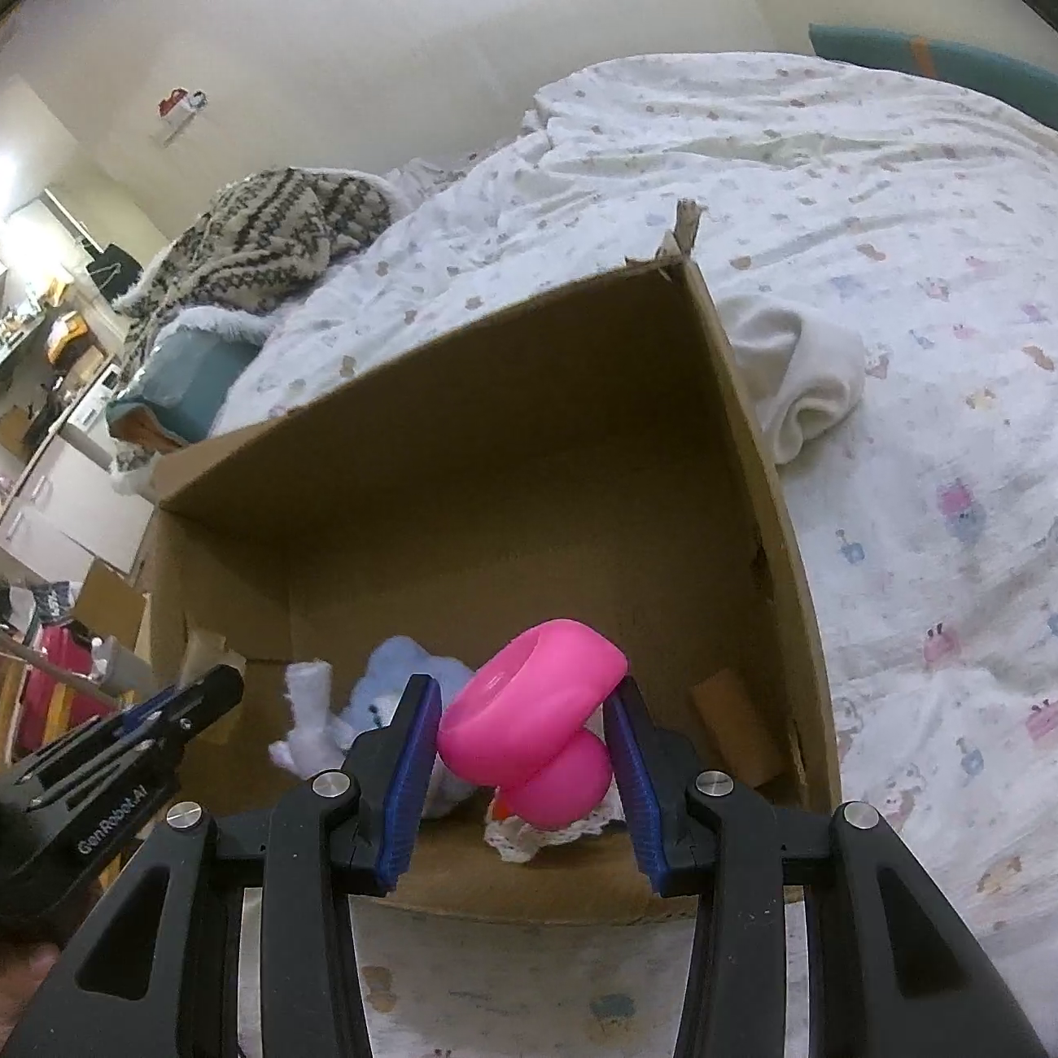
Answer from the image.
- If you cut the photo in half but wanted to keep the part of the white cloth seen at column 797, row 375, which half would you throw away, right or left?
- Left.
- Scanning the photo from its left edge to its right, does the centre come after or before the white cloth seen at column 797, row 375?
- Before.
